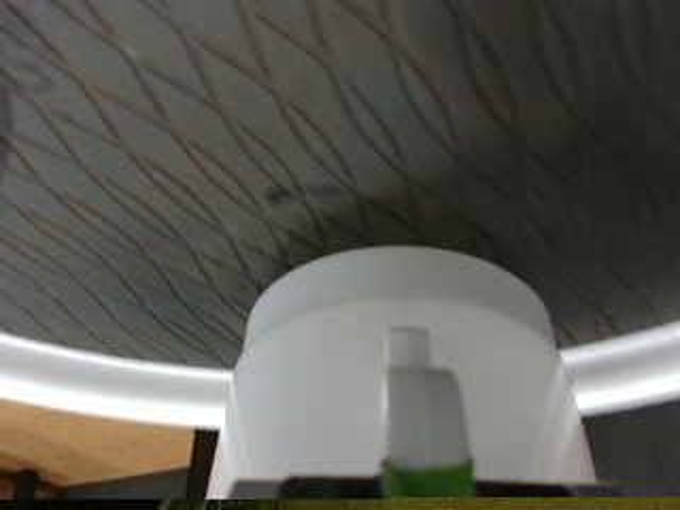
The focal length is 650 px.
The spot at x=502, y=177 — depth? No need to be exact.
115 mm

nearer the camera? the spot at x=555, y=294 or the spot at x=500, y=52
the spot at x=500, y=52

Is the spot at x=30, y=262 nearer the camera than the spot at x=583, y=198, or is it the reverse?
the spot at x=583, y=198

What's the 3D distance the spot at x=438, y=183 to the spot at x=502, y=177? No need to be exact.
11 mm

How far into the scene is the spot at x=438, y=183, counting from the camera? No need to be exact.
117 mm

